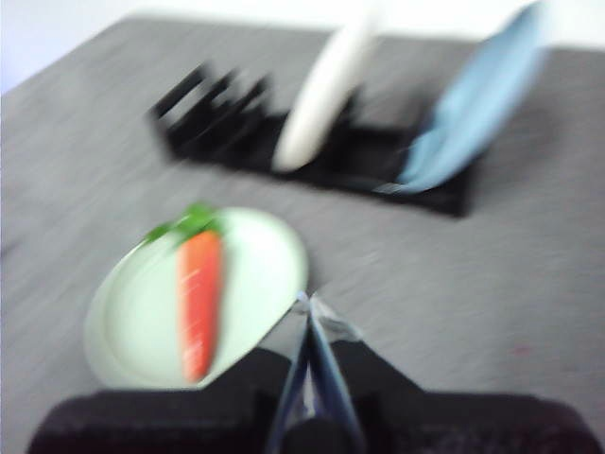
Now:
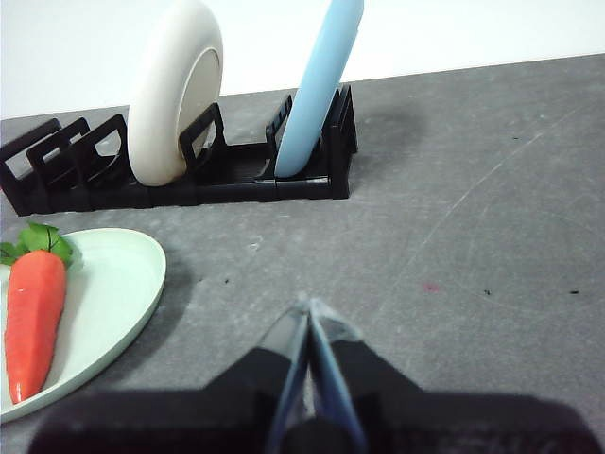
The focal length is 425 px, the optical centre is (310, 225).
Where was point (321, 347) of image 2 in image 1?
on the gripper
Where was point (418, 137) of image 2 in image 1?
[553, 154]
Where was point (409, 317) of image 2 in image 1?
[500, 378]
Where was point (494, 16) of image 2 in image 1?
out of view
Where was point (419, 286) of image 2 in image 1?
[515, 348]
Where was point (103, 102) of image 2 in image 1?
[232, 15]
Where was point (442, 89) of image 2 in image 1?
[595, 83]
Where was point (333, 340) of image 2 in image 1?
on the gripper
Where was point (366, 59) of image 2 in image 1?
hidden
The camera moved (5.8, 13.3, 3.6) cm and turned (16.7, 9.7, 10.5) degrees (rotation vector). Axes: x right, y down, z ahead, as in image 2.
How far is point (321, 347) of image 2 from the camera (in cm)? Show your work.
In image 1: it moves with the camera, so can't triangulate
Depth by eye ≈ 9.9 cm
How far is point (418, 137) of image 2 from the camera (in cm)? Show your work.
In image 1: (553, 154)
Lens distortion: small
Corrected for the turn = (553, 154) rotated by (-16.7, -9.7, -10.5) degrees = (458, 246)
Disparity in y = 246 − 137 = 109 px
Pixels from centre = 246 − 225 = 21 px
Depth = (focal length × move down − pixels from centre × move ahead) ÷ disparity = (425 × 13.3 − 21 × 3.6) ÷ 109 = (5652.5 − 75.6) ÷ 109 = 5576.9 ÷ 109 = 51.2 cm
